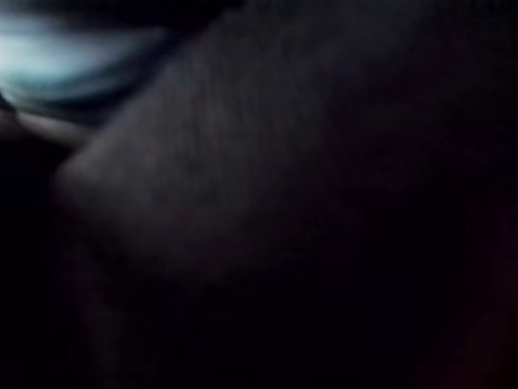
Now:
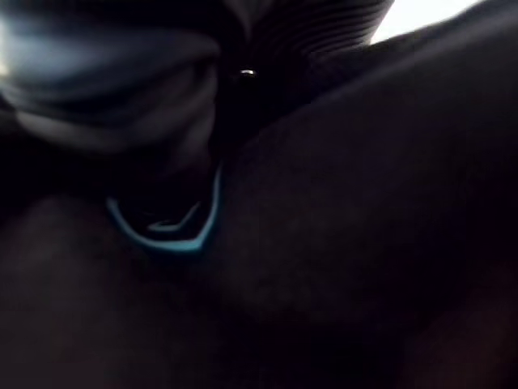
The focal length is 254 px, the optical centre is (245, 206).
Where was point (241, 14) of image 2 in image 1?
moved
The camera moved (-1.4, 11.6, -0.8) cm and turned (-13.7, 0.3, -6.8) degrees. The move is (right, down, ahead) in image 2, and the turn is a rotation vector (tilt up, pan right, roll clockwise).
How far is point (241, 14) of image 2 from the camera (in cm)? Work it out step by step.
Same point in image 1: it moved, so can't triangulate
Estimated depth ≈ 6.6 cm
